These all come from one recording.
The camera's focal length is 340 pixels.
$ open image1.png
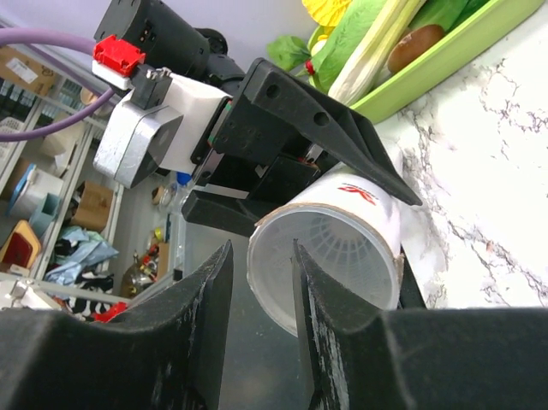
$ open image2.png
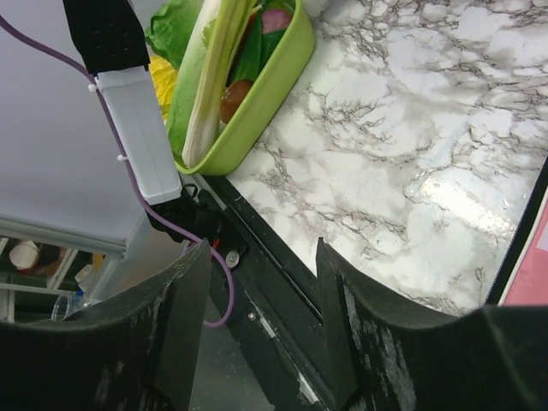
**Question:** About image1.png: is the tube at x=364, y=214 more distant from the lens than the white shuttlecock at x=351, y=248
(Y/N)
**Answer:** N

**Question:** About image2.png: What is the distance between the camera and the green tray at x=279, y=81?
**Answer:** 54.6 cm

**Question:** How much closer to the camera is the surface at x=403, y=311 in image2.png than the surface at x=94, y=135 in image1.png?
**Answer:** 250.2 cm

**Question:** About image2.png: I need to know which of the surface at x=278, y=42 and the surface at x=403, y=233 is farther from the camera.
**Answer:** The surface at x=278, y=42

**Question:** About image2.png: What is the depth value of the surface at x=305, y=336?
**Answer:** 42.0 cm

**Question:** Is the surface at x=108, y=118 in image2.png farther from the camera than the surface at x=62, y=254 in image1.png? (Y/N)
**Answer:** N

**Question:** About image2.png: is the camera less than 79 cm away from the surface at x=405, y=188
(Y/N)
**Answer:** Y

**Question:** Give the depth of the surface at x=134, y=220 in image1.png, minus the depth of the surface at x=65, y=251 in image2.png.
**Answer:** 36.5 cm

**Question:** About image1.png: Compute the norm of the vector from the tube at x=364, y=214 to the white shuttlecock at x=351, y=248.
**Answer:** 5.9 cm

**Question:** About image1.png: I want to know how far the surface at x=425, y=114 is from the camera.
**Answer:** 49.6 cm

